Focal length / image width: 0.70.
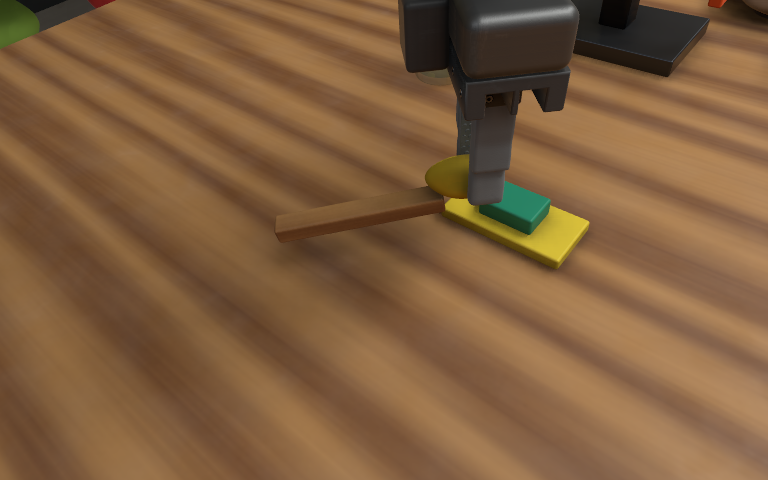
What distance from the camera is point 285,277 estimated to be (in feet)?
1.316

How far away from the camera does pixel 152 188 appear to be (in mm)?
490

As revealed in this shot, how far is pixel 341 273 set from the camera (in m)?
0.399

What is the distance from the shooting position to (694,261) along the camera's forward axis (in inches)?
14.90

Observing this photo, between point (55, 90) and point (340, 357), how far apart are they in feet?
1.713

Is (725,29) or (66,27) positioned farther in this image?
(66,27)

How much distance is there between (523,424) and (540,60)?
0.197 m

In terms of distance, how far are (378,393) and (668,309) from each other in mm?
195

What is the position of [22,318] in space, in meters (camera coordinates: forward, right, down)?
(0.395, -0.263, 0.057)

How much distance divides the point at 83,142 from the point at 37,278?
0.614 ft

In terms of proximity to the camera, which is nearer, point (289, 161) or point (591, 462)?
point (591, 462)

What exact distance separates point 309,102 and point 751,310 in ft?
1.402

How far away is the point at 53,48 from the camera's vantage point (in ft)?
2.362

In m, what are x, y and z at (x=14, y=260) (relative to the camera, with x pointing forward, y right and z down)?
(0.439, -0.298, 0.017)

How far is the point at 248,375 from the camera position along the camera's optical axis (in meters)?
0.346

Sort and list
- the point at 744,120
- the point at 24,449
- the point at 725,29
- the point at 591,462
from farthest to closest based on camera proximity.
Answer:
the point at 725,29
the point at 744,120
the point at 24,449
the point at 591,462

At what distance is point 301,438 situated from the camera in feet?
1.028

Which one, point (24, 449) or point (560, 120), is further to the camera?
point (560, 120)

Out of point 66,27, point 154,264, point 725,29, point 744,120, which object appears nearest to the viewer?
point 154,264

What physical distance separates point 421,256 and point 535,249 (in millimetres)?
82

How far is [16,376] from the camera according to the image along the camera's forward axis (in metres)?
0.360

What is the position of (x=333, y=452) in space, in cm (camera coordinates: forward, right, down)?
(30.6, -2.8, 11.9)

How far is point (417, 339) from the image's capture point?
1.160 feet
